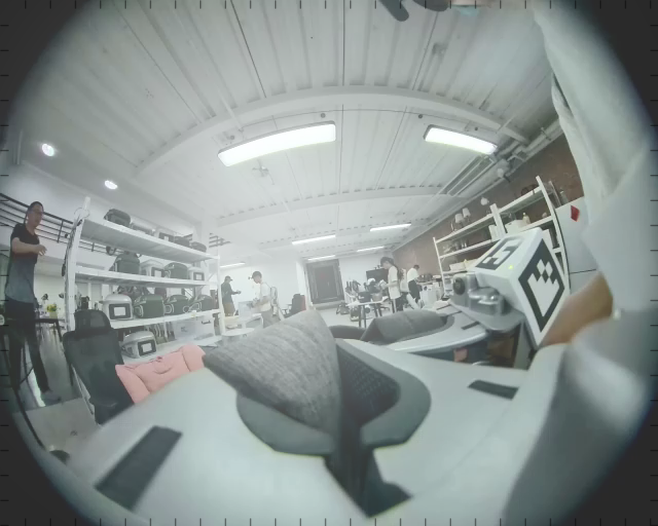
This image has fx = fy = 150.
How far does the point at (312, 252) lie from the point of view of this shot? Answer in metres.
4.96
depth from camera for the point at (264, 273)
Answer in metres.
4.96
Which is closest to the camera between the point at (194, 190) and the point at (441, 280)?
point at (194, 190)
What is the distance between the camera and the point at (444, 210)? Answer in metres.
4.01
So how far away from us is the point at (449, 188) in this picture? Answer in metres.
2.68
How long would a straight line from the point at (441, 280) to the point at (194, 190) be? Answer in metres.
6.50
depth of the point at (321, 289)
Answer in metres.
5.27
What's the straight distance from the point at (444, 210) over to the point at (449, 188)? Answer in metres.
1.63
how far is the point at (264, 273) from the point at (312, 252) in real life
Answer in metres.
1.75
